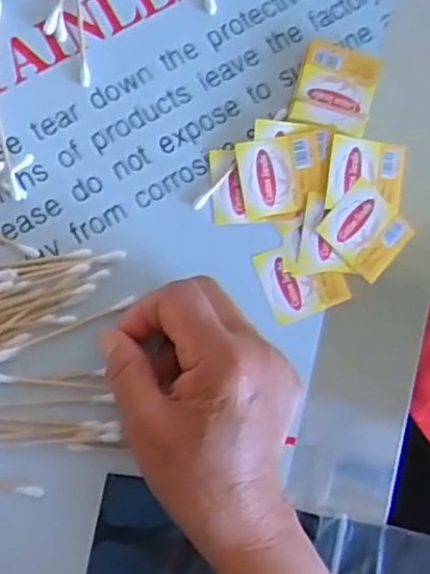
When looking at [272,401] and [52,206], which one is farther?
[52,206]

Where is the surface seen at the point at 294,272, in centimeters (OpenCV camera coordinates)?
(4.2, -0.7, 35.1)

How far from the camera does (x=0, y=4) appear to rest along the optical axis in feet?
1.104

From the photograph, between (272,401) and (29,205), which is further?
(29,205)

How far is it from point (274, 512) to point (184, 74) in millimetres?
224

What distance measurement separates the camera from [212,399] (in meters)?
0.271

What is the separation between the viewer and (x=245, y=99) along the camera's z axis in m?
0.357

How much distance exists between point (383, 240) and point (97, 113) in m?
0.165

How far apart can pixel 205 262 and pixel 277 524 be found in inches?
5.29

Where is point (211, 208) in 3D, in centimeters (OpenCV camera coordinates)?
(-0.2, -4.1, 34.7)

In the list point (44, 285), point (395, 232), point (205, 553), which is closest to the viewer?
point (205, 553)

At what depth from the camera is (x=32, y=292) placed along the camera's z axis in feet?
1.058

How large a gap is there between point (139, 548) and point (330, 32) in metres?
0.291

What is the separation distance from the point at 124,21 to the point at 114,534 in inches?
10.33

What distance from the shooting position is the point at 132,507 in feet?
1.070

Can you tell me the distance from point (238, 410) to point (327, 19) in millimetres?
225

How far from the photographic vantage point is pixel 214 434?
0.891 feet

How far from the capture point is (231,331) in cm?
28.5

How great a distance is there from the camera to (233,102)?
0.356 meters

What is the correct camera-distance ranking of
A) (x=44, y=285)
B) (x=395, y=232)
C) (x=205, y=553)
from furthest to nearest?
(x=395, y=232) → (x=44, y=285) → (x=205, y=553)

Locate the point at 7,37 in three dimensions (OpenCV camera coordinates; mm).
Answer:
(-105, -126, 337)

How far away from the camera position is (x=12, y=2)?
338 millimetres

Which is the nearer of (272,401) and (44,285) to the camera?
(272,401)
